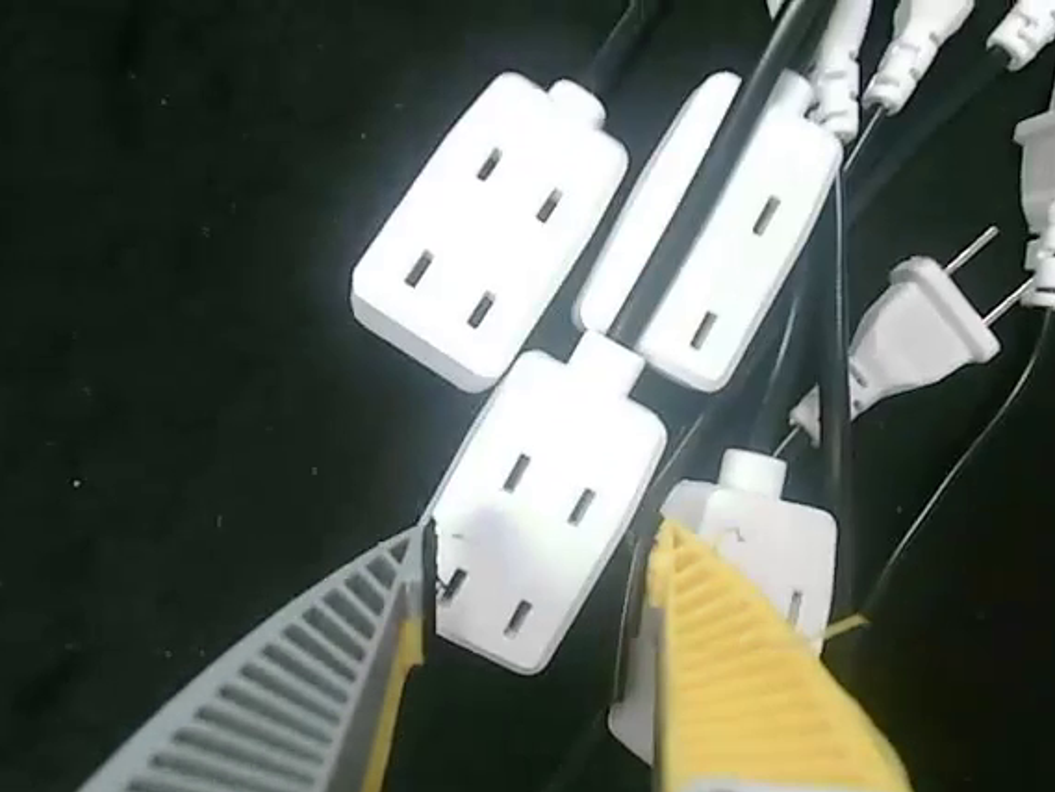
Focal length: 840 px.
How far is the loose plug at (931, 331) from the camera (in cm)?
16.7
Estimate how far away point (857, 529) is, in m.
0.17
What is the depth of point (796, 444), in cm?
16.9
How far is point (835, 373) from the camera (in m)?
0.17
